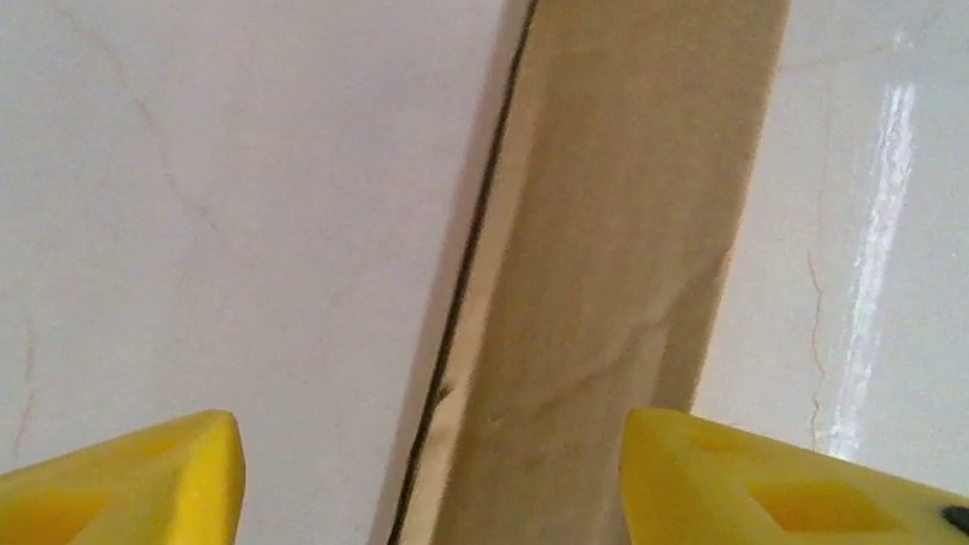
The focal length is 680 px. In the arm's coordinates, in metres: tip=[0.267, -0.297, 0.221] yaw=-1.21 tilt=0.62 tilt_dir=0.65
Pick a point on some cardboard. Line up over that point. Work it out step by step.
Cardboard: at (609, 212)
Going straight down, the gripper lands at: (470, 400)
Error right in the image ≈ 0.028 m
Error up in the image ≈ 0.037 m
Image right, in the arm's axes = (cos(yaw), sin(yaw)) = (cos(-1.21), sin(-1.21)) = (0.353, -0.936)
Image up, in the arm's axes = (-sin(yaw), cos(yaw)) = (0.936, 0.353)
Move = error right × image right + error up × image up = 0.028 × (0.353, -0.936) + 0.037 × (0.936, 0.353) = (0.045, -0.013) m
Goal = tip + move = (0.267, -0.297) + (0.045, -0.013) = (0.312, -0.310) m
Length of the move = √(0.045² + (-0.013)²) = 0.047 m
Lined up before the move (within 0.02 m)? 0.047 ≥ 0.02, so no
